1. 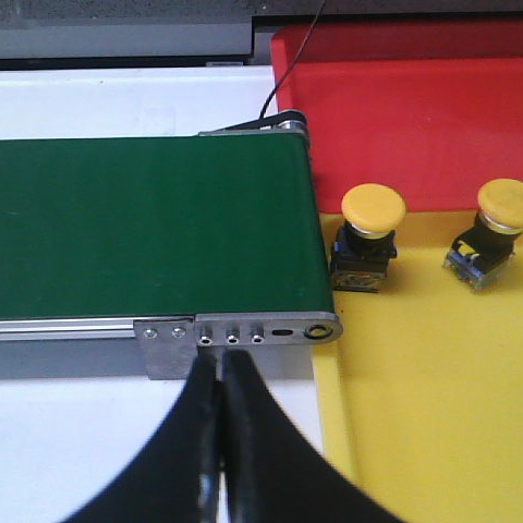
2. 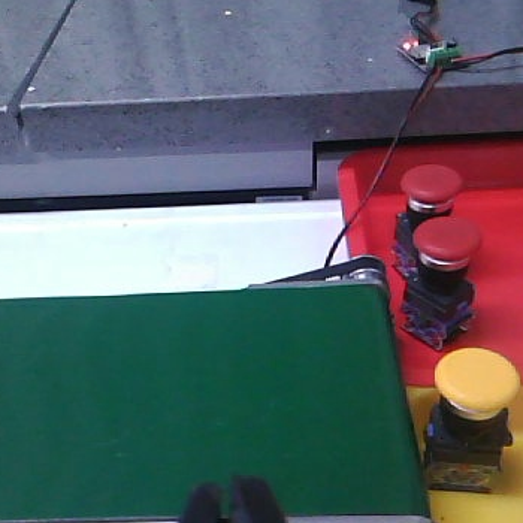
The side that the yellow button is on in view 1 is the right.
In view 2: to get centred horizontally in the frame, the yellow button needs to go left.
